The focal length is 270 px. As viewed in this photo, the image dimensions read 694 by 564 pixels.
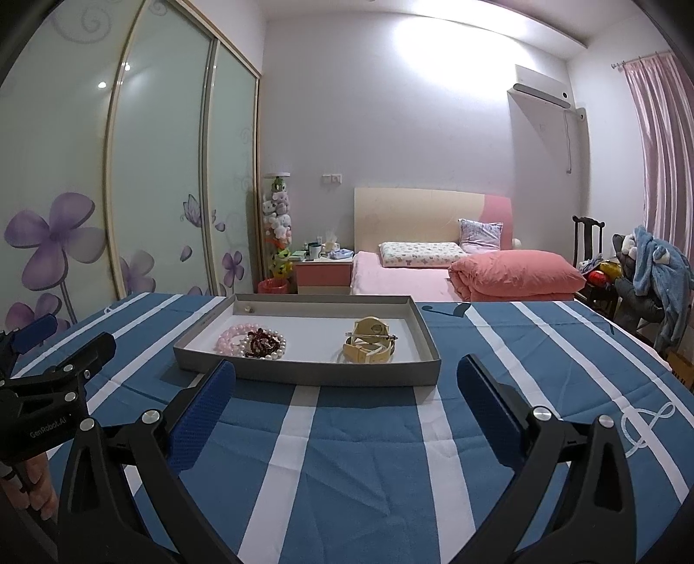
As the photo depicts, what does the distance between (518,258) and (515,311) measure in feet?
3.054

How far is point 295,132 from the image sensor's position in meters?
2.120

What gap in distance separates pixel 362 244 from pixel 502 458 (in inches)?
88.80

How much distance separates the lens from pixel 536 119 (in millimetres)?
1867

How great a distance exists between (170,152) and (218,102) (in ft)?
2.143

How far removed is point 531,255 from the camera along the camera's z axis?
119.4 cm

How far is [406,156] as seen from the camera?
2.126 m

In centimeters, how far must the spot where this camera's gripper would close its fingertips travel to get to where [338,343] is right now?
25.2

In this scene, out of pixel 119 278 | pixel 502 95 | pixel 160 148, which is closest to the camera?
pixel 119 278

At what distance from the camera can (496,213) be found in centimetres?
210.6

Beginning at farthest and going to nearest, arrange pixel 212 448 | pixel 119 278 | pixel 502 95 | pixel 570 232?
pixel 570 232
pixel 502 95
pixel 119 278
pixel 212 448

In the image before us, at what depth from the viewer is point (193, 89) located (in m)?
1.113

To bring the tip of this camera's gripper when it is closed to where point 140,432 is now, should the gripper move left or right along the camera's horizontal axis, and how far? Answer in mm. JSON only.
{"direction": "left", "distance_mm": 61}

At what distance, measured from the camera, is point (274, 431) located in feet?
0.706

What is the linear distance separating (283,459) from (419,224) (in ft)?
7.292

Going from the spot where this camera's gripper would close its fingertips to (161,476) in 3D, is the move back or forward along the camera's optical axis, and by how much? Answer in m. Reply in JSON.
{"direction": "back", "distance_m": 0.090}

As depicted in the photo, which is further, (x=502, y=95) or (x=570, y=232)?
(x=570, y=232)

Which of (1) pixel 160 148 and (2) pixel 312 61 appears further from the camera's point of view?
(2) pixel 312 61

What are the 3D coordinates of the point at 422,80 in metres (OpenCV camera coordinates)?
(0.704, -1.865, 1.893)

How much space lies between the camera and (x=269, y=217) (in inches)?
83.89

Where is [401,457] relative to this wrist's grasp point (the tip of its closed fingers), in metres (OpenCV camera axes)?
(0.044, 0.110, 0.057)

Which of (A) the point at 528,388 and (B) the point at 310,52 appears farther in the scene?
(B) the point at 310,52

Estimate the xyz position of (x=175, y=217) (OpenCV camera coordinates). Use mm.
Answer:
(-935, -351, 1212)

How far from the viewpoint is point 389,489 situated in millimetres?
155

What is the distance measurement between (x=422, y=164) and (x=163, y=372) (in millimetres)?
2360

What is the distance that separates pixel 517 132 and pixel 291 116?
219.6 centimetres

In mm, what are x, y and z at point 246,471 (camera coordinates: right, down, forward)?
(-82, 155, 167)
